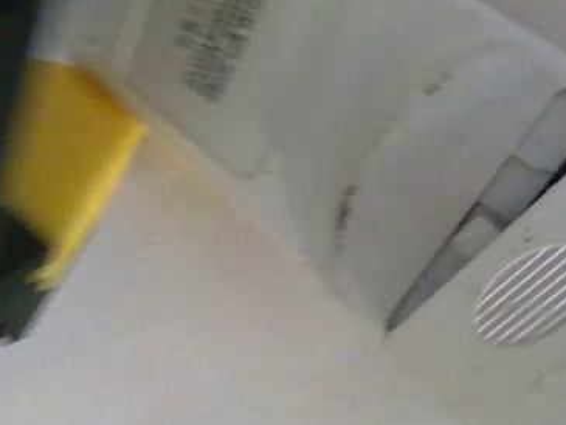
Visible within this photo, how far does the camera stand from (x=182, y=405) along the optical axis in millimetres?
159

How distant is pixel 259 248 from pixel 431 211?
5.1 cm

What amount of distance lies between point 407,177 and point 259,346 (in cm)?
6.2

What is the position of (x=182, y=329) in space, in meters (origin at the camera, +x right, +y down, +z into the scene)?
(-0.026, 0.030, 0.155)

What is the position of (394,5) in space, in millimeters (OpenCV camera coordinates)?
(18, -33, 101)

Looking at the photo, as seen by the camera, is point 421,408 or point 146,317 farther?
point 146,317

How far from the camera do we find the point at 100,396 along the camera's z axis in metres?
0.176

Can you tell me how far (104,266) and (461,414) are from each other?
10.7cm

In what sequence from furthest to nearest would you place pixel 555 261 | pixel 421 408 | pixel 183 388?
pixel 183 388 > pixel 421 408 > pixel 555 261

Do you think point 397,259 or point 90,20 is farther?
point 90,20

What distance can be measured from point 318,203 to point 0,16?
68mm

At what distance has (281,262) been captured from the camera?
0.137 meters

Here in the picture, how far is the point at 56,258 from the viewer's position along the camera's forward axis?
10.4 cm

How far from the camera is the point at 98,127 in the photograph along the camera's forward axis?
130 millimetres

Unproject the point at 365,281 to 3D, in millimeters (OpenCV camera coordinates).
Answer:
(15, 12, 107)

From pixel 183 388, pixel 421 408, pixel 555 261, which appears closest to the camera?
pixel 555 261

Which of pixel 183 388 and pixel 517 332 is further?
pixel 183 388

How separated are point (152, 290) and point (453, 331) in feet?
0.287

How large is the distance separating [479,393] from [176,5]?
91 mm

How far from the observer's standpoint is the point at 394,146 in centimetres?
10.2

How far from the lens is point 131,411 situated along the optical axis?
0.558 ft

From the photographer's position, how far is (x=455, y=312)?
9.6 cm

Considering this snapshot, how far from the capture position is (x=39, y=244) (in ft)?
0.331
